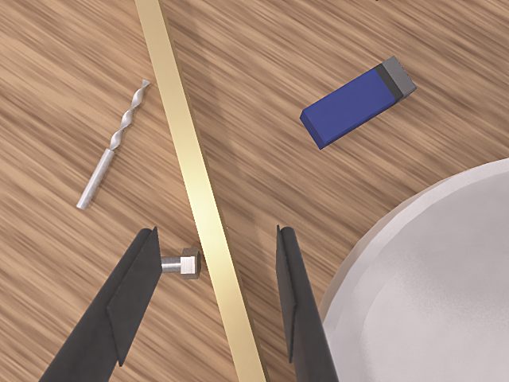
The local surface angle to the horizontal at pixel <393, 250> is 45 degrees.
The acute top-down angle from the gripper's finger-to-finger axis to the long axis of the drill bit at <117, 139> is 65 degrees.
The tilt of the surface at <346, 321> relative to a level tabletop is 45 degrees.
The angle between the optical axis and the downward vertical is 7 degrees.
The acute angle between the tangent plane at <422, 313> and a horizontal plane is 0 degrees.
